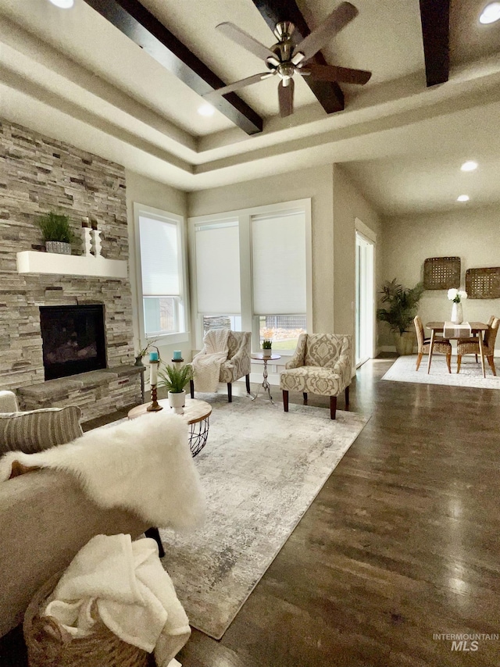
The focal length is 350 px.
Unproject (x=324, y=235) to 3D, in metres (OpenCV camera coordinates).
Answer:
(1.01, -1.33, 4.71)

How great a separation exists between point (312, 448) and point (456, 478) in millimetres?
1062

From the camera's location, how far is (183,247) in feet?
19.1

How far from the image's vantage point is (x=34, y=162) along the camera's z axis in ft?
11.8

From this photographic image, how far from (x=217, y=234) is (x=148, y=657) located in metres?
5.24

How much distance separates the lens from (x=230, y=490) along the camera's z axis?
239cm

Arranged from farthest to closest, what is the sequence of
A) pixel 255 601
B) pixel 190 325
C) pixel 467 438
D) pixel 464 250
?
pixel 464 250 → pixel 190 325 → pixel 467 438 → pixel 255 601

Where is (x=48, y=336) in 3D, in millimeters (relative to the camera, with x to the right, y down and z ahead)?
(-2236, 30, 3832)

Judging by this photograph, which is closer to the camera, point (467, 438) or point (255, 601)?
point (255, 601)

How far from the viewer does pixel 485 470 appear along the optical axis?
257 centimetres

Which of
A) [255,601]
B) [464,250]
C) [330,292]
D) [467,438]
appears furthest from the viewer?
[464,250]

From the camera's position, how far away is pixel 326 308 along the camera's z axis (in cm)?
479

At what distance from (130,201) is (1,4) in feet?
8.06

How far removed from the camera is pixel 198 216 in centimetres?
576

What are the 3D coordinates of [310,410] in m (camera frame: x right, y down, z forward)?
(0.69, 0.88, 3.96)

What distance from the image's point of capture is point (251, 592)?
5.12ft

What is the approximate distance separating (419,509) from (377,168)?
446cm

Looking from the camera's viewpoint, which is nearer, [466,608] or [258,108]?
[466,608]

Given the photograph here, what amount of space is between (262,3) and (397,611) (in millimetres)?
3376

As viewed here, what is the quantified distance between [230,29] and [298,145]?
2.24 metres

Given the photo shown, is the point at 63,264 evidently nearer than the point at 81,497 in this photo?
No

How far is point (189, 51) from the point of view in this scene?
2.84 metres

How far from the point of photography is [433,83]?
301 centimetres
